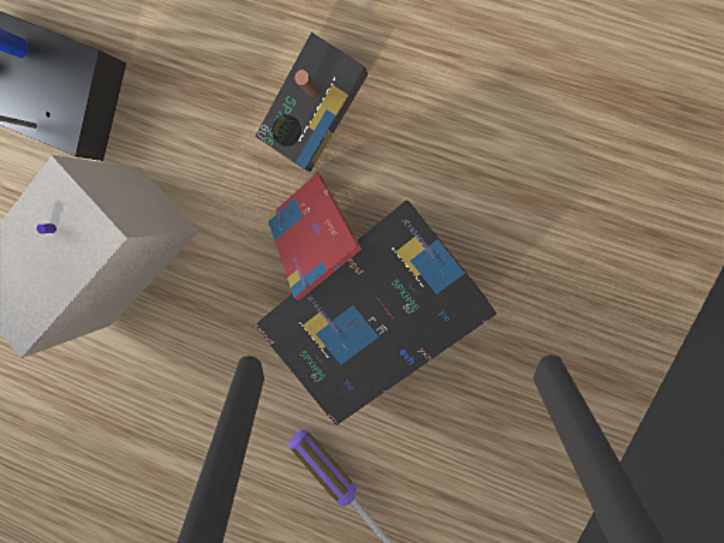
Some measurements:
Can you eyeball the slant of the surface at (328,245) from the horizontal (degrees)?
42
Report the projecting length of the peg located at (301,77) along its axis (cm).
3
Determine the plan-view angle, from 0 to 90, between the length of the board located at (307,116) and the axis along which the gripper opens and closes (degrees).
57
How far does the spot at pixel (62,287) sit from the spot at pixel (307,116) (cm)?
20
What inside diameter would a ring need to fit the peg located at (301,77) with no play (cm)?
1
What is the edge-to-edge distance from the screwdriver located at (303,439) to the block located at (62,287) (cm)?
18
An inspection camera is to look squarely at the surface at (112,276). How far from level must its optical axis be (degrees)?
0
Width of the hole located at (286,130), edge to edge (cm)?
2
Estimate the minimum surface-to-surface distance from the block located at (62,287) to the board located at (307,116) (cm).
9
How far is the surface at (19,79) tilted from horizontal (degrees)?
0
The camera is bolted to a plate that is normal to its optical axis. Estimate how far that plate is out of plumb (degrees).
77
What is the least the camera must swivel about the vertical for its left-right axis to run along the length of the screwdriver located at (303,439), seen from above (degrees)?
49
